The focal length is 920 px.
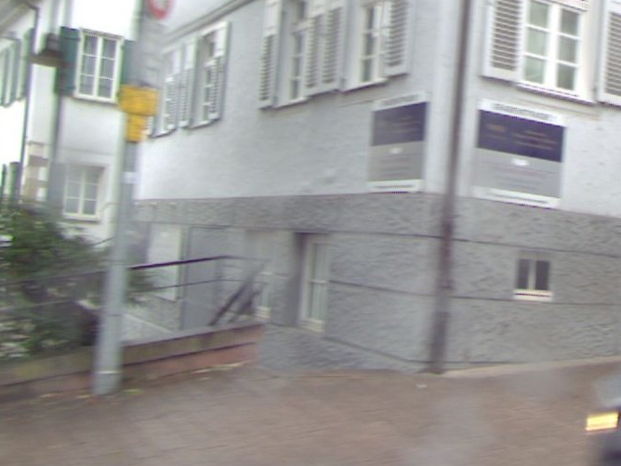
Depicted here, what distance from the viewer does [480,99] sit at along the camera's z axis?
840cm

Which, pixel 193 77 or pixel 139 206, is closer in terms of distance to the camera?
pixel 193 77

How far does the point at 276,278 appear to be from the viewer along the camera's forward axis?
35.9ft

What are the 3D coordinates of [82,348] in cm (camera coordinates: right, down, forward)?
(-181, 89, 783)

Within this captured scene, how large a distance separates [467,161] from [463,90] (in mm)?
636

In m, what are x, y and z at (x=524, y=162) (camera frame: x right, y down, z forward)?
(2.09, -0.66, 8.70)

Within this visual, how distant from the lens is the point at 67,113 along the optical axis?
24205 mm

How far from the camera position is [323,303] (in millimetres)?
9659

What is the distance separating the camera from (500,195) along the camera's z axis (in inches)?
334

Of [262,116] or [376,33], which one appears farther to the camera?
[262,116]

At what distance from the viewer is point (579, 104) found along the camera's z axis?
352 inches

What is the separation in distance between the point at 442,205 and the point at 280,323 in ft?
10.6

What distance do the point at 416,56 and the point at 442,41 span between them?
31 centimetres

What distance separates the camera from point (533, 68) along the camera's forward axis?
9.15 meters

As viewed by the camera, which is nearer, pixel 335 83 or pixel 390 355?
pixel 390 355

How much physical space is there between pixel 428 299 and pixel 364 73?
2910 mm

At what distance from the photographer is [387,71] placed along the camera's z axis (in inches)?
348

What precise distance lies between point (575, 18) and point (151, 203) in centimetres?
881

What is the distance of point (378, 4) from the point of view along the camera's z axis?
373 inches

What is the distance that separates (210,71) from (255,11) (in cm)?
155

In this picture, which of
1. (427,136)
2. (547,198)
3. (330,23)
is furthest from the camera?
(330,23)

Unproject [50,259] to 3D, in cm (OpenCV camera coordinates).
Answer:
(-204, 19, 777)

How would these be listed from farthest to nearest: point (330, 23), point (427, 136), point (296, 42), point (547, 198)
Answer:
point (296, 42) > point (330, 23) > point (547, 198) > point (427, 136)
